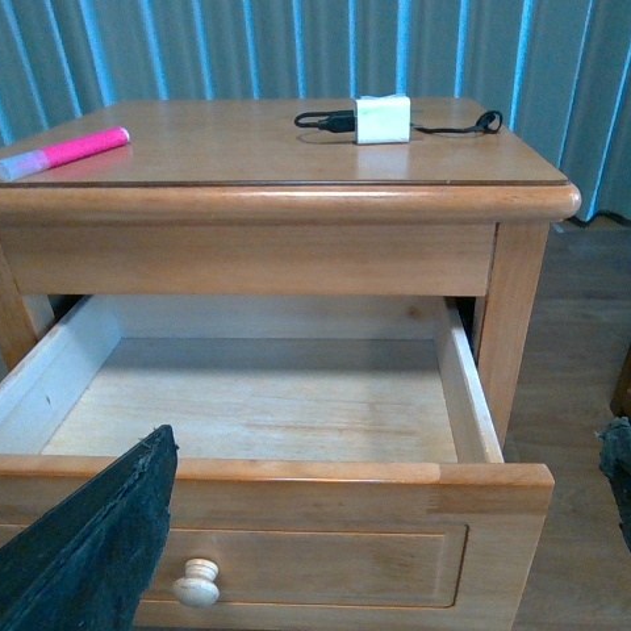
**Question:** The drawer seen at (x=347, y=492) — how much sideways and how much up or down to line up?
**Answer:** left: 0.004 m, down: 0.134 m

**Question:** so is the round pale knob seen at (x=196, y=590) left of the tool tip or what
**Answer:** yes

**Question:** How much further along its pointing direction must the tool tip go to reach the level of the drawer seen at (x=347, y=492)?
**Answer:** 0.107 m

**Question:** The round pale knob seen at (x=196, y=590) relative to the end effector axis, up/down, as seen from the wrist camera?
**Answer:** down: 0.194 m

